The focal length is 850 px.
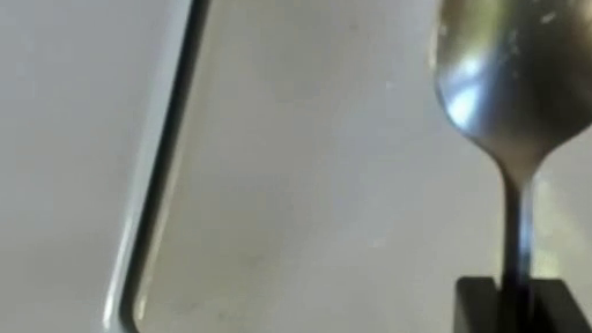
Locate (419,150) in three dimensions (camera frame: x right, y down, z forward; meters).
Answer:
(0.028, -0.003, 0.193)

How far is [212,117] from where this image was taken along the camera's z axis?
18.2 cm

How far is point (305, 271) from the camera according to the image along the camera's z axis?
20.8cm

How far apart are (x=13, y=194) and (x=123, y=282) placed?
0.111ft

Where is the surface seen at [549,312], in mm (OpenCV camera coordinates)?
(45, 26, 147)

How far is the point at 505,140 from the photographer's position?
0.151 m

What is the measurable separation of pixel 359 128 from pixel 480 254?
53mm

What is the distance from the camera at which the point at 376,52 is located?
0.179m

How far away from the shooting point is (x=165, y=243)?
0.647ft

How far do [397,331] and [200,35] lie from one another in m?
0.100

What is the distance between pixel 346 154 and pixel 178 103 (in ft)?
0.127

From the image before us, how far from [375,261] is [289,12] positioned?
69mm

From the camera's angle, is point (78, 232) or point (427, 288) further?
point (427, 288)

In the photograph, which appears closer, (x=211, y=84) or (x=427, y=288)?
(x=211, y=84)

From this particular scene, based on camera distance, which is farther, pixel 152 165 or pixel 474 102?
pixel 152 165

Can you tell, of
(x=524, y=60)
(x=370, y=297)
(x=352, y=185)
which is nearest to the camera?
(x=524, y=60)

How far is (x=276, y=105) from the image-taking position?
18.2 cm

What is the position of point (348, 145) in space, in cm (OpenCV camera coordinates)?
(1.2, -0.5, 19.0)

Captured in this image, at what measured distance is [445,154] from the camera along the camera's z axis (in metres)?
0.195

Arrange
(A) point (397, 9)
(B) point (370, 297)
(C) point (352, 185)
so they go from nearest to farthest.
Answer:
(A) point (397, 9) → (C) point (352, 185) → (B) point (370, 297)

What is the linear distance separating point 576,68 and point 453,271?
0.083 m

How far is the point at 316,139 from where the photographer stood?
0.188 metres

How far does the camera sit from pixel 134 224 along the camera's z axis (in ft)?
0.632
